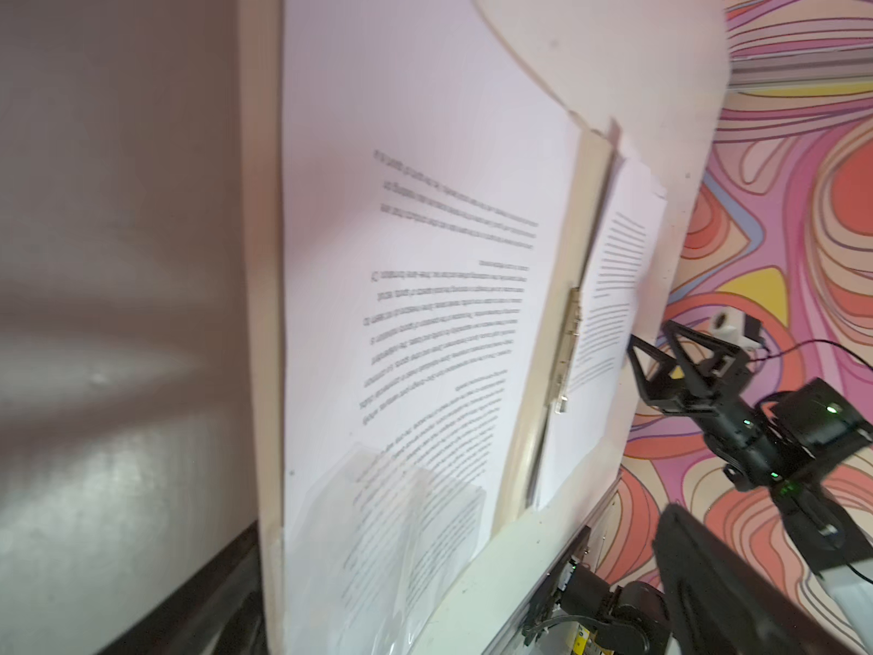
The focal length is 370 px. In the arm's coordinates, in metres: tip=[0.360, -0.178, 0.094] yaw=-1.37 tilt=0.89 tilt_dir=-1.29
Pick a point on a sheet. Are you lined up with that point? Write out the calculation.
Sheet: pixel (429, 146)
Spot straight below the gripper: (306, 415)
Error right in the picture ≈ 0.066 m
Error up in the picture ≈ 0.088 m
Picture right, in the arm's axes = (cos(yaw), sin(yaw)) = (cos(-1.37), sin(-1.37)) = (0.199, -0.980)
Picture up, in the arm's axes = (-sin(yaw), cos(yaw)) = (0.980, 0.199)
Move = error right · picture right + error up · picture up = 0.066 · (0.199, -0.980) + 0.088 · (0.980, 0.199) = (0.099, -0.047) m
Goal = tip + move = (0.360, -0.178) + (0.099, -0.047) = (0.459, -0.225) m
Distance to move = √(0.099² + (-0.047)²) = 0.110 m
Lined up (within 0.02 m)? 0.110 ≥ 0.02, so no
